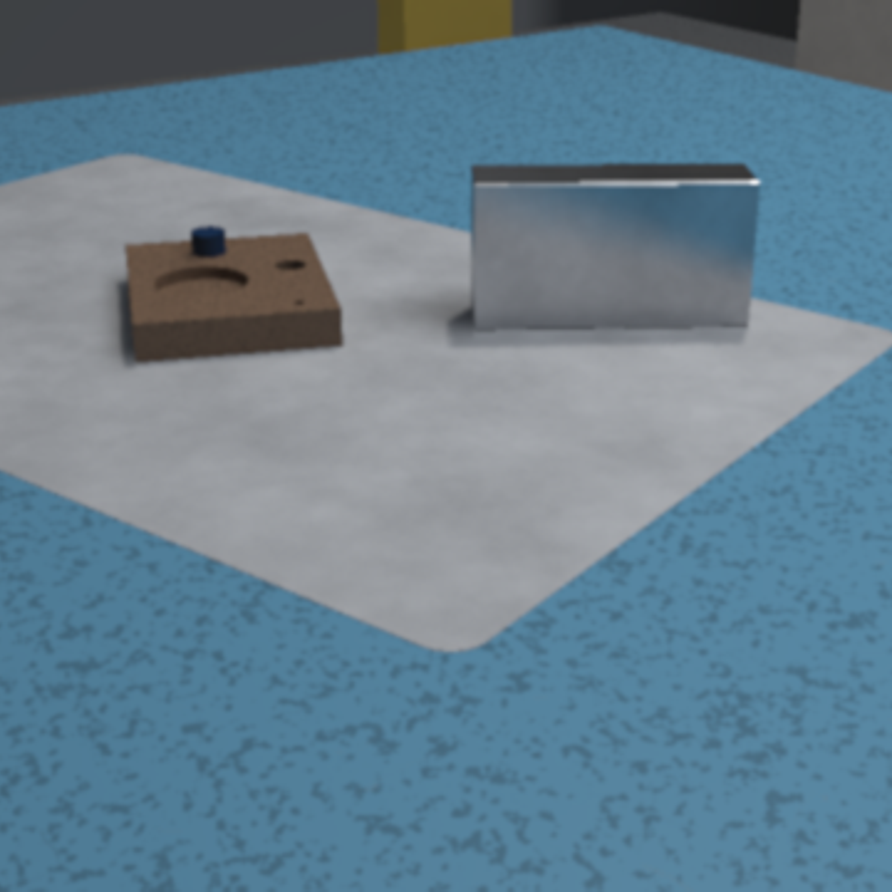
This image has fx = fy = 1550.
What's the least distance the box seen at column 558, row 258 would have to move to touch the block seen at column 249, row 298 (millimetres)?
Roughly 71 mm.

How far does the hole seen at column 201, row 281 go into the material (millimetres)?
Roughly 7 mm.

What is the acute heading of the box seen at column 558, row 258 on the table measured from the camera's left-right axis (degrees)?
Roughly 1°.

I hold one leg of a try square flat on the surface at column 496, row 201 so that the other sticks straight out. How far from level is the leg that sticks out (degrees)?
Roughly 0°.

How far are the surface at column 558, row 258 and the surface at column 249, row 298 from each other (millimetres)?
Roughly 163 mm.

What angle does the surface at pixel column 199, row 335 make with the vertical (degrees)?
Roughly 0°.

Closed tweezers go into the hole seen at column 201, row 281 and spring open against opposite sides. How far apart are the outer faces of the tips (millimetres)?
Roughly 50 mm.

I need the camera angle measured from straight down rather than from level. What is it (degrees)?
Roughly 65°.

